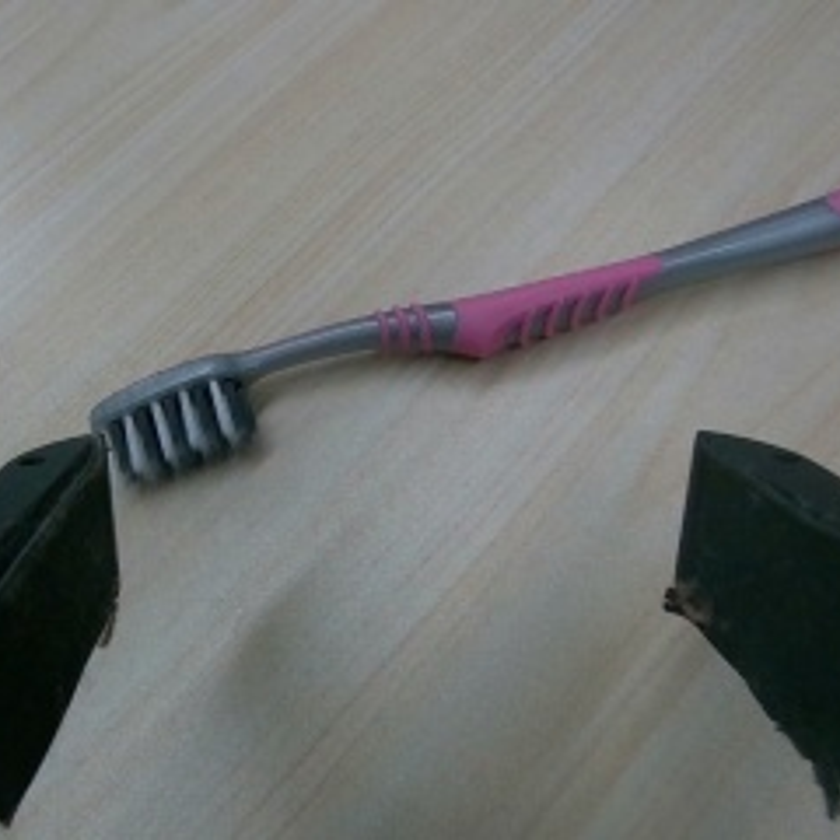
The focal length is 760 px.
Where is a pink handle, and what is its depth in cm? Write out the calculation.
Position in the image: (512, 316)
Opposite edges: (455, 331), (636, 290)
Size in pixels = √((636 - 455)² + (331 - 290)²) = 186 px
Real size ≈ 3.3 cm
Depth = focal length × real size / size in pixels = 760 × 3.3 / 186 = 13.5 cm
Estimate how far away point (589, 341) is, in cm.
13.9
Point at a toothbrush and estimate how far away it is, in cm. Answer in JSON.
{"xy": [176, 421], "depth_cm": 14.3}
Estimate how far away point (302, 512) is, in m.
0.137
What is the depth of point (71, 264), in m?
0.176
